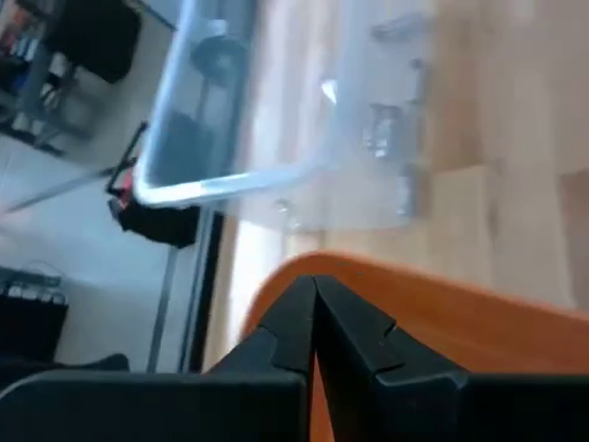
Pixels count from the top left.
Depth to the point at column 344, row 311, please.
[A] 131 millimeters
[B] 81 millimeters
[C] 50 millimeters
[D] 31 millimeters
[B]
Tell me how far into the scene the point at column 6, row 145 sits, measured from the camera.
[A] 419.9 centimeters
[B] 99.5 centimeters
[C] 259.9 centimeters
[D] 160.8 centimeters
[A]
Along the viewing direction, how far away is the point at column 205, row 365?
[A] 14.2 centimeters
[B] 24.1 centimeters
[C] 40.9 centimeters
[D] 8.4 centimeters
[C]
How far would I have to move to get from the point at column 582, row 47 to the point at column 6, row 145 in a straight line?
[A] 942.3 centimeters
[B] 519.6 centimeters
[B]
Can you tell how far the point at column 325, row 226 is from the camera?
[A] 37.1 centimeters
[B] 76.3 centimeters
[A]
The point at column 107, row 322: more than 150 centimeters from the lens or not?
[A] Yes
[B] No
[A]
